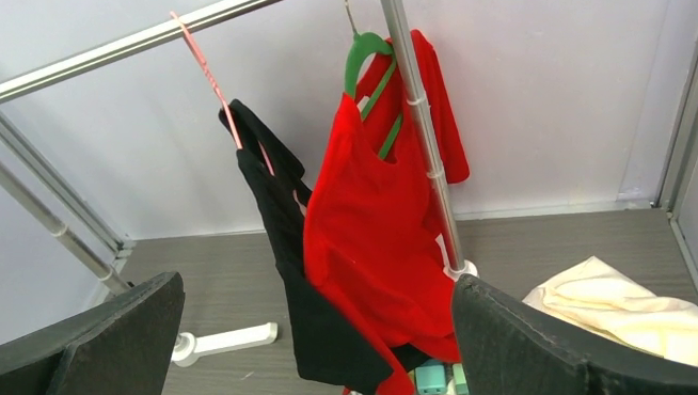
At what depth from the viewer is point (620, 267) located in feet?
2.434

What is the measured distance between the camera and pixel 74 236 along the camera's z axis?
595 mm

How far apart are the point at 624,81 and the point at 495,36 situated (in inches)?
7.69

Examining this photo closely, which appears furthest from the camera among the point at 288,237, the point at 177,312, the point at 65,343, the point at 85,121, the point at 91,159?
the point at 91,159

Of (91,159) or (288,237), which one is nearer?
(288,237)

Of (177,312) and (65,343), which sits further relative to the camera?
(177,312)

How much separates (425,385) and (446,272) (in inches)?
6.60

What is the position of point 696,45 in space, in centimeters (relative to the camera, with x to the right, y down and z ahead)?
(44.4, -19.4, 62.5)

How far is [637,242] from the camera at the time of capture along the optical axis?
0.764m

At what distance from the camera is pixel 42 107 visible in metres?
0.862

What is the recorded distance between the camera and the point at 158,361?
121 mm

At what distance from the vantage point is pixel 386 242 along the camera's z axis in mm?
520

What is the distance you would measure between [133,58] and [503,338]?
80.8cm

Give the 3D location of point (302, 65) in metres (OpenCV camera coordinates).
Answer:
(-0.073, -0.203, 0.726)

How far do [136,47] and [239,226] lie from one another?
2.048ft

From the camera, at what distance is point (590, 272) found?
2.349 ft

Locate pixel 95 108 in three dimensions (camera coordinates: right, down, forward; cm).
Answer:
(-47.6, -16.7, 84.7)

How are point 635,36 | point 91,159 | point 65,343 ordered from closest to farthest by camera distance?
point 65,343 < point 635,36 < point 91,159

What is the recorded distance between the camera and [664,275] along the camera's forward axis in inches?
28.04

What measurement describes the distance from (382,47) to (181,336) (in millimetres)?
618

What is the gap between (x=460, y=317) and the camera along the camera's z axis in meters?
0.138

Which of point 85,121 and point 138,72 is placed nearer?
point 138,72

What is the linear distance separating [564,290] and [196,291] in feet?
2.237
